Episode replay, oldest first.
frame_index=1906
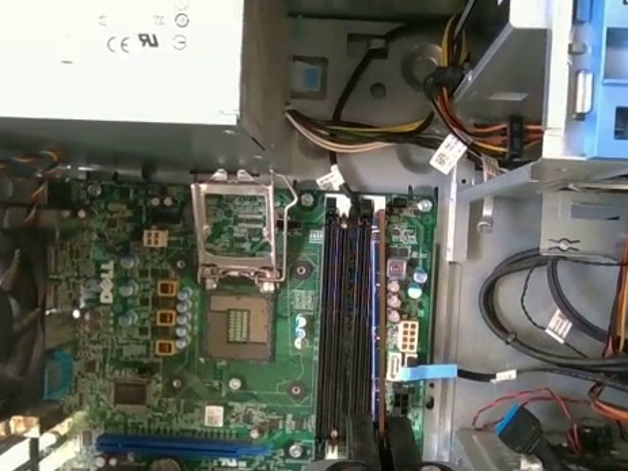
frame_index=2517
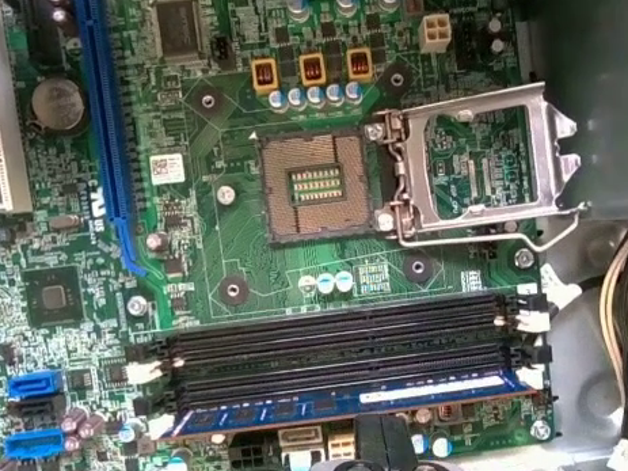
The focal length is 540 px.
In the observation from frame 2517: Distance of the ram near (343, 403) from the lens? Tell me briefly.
0.199 m.

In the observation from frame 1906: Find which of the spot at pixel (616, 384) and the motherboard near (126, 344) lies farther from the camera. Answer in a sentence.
The motherboard near (126, 344) is further.

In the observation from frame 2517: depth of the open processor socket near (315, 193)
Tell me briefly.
Approximately 0.216 m.

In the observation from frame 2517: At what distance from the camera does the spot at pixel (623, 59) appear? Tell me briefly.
Close to 0.157 m.

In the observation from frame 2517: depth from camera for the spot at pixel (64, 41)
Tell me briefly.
0.215 m.

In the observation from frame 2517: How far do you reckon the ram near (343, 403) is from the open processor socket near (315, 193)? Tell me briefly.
0.083 m or so.

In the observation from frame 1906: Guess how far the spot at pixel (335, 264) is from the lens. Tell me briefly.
Estimated at 0.325 m.

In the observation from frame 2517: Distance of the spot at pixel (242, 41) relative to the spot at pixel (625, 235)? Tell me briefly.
About 0.169 m, straight-line.

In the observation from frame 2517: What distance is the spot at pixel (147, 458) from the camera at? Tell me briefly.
Depth: 0.220 m.

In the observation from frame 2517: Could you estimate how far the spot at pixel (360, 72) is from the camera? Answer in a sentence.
It's 0.211 m away.

